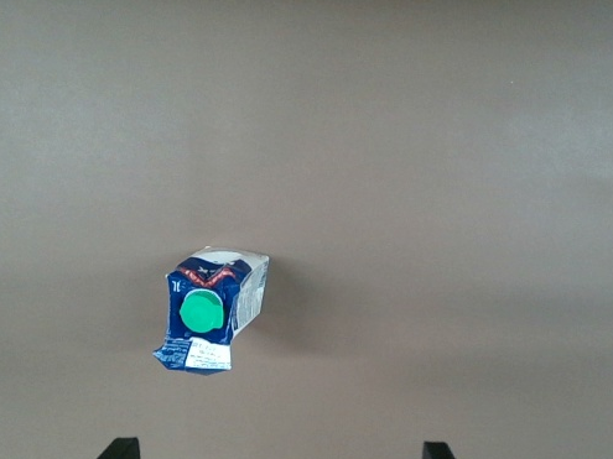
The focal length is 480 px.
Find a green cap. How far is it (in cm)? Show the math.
Pixel: (203, 307)
Endpoints: (201, 288), (201, 332)
Apparent span = 332 - 288 = 44 px
True span ~ 3.4 cm
Distance from the camera = focal length * true span / apparent span = 480 * 3.4 / 44 = 37.1 cm
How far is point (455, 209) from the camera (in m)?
0.551
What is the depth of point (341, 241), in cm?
55.7
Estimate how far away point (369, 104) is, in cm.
53.1
